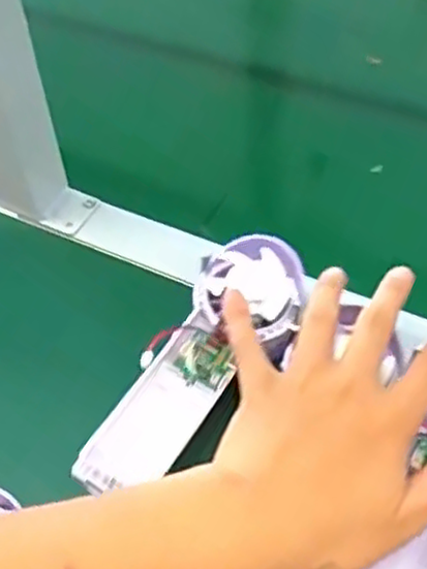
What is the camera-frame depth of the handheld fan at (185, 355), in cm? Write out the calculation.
Edges: (259, 233), (93, 494)
True size across the line of sight ≈ 17.6 cm
Size in the image = √((259 - 93)² + (494 - 233)²) = 309 px
Focal length ≈ 740 px
Depth = focal length × true size / size in the image = 740 × 17.6 / 309 = 42.1 cm
